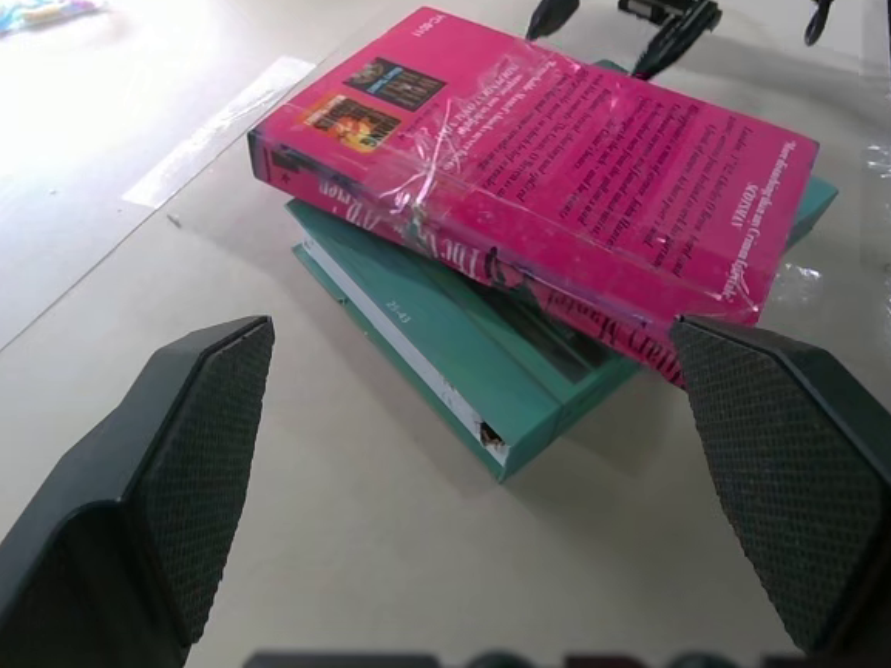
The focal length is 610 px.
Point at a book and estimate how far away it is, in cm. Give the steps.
Position in the image: (536, 158)
Opposite edges: (294, 95), (775, 269)
Apparent size = √((775 - 294)² + (269 - 95)²) = 512 px
True size ≈ 23.0 cm
Distance from the camera = focal length × true size / apparent size = 610 × 23.0 / 512 = 27.4 cm
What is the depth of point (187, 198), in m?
0.32
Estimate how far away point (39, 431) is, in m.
0.24
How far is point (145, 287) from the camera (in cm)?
28.6
